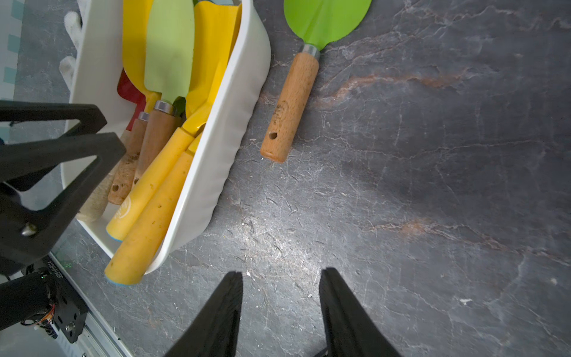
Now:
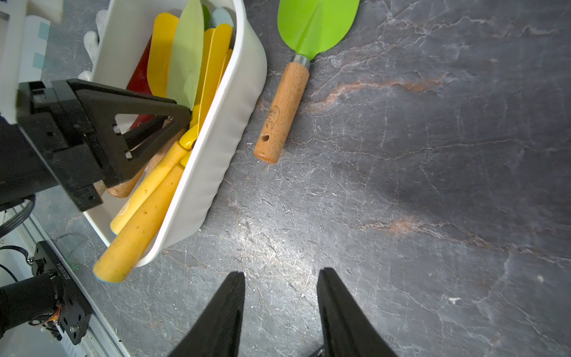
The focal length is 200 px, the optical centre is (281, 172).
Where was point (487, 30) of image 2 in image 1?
[513, 22]
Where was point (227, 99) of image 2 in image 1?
[232, 94]
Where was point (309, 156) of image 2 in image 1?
[317, 154]
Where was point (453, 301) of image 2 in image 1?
[464, 302]
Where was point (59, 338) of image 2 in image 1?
[54, 336]
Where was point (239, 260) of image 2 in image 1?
[243, 260]
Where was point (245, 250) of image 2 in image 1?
[249, 250]
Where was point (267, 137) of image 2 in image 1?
[275, 135]
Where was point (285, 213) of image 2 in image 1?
[292, 212]
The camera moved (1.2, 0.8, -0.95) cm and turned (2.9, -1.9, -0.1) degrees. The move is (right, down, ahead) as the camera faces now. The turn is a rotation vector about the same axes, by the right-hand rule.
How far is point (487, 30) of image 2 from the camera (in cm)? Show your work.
Same point in image 1: (513, 22)
Lens distortion: small, but non-square pixels can throw off triangulation
Estimated depth ≈ 13.5 cm
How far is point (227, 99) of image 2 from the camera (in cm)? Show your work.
Same point in image 1: (232, 94)
Lens distortion: small
With the camera's turn undone = (232, 94) rotated by (-2.9, 1.9, 0.1) degrees = (240, 106)
Disparity in x = 240 − 227 = 13 px
Pixels from centre = 240 − 281 = -41 px
Depth = (focal length × move right − pixels from centre × move ahead) / disparity = (200 × 1.2 − (-41) × (-0.95)) / 13 = (240 − 38.95) / 13 = 201.05 / 13 = 15.5 cm
